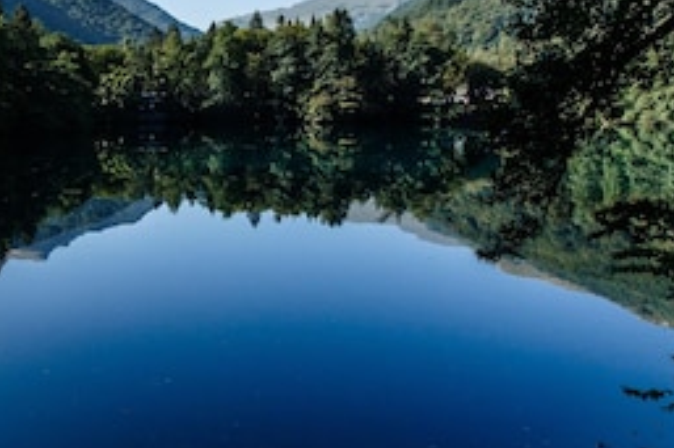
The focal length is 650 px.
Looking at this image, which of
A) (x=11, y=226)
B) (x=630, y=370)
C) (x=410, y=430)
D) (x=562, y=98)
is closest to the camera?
(x=562, y=98)

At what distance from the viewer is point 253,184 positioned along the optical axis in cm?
4346

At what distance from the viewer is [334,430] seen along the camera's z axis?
40.3ft

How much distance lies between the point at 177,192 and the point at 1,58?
3636 centimetres

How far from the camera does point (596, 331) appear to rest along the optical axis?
1946 cm

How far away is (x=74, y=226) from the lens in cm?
2852

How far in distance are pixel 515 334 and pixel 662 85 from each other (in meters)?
9.65

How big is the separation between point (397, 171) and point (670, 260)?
41.8 m

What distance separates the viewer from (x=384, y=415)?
13.2 metres

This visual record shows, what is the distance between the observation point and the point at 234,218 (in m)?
32.3

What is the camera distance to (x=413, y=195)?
4104cm

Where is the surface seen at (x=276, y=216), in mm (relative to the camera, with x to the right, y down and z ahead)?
(-3333, -405, 33074)

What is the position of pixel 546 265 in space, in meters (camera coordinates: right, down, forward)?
(6.77, 1.41, 25.86)

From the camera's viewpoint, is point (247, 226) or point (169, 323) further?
point (247, 226)

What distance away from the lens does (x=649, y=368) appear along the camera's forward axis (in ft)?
55.9

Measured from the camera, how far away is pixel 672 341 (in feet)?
62.4

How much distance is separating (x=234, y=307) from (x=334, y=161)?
4022cm

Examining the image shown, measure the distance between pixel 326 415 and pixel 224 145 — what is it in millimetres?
63892

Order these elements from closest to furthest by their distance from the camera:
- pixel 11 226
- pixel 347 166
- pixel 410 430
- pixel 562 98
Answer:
pixel 562 98
pixel 410 430
pixel 11 226
pixel 347 166

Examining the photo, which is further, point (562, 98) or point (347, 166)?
point (347, 166)

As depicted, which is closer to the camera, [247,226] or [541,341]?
[541,341]

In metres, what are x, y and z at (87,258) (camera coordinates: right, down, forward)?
(-9.59, 1.35, 23.52)

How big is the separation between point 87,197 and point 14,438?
27020 millimetres
